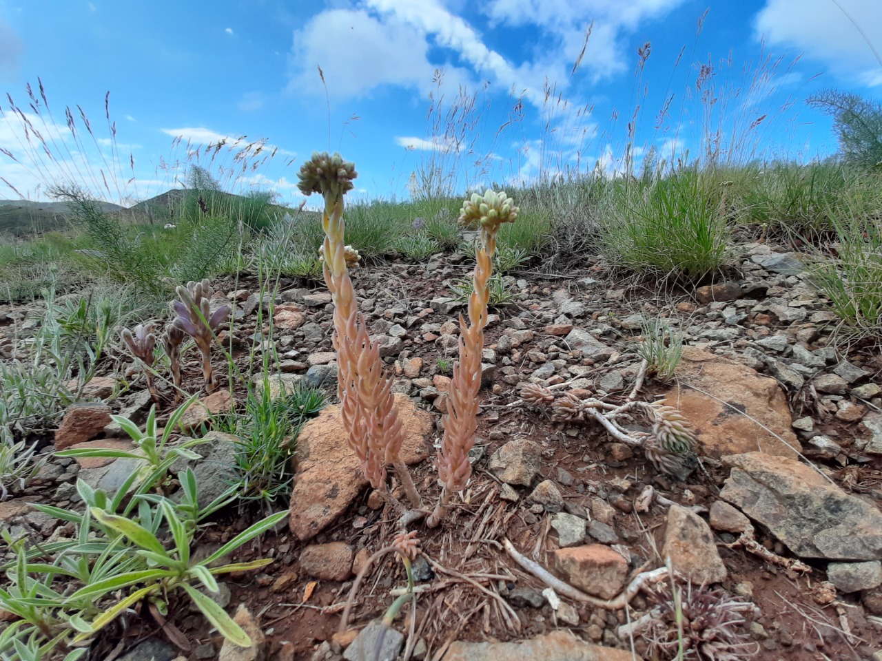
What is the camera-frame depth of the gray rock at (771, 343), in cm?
48.8
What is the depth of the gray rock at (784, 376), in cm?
43.2
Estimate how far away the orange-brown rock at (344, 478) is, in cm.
33.3
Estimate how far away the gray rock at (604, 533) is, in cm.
27.9
